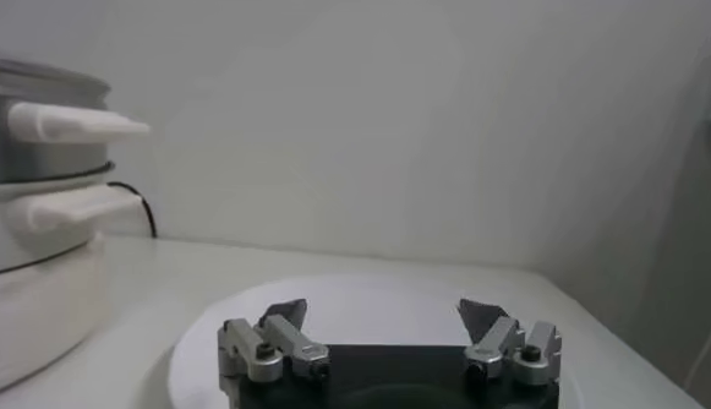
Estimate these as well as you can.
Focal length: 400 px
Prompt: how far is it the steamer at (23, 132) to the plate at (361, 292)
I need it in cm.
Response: 32.9

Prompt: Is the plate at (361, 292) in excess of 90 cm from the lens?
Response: no

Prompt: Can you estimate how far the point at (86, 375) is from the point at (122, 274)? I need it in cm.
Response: 21.5

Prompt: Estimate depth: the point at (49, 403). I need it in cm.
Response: 27.7

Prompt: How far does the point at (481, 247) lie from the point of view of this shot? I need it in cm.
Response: 65.1

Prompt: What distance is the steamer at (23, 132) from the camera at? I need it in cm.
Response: 25.7

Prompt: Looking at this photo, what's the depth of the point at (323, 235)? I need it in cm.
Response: 65.1

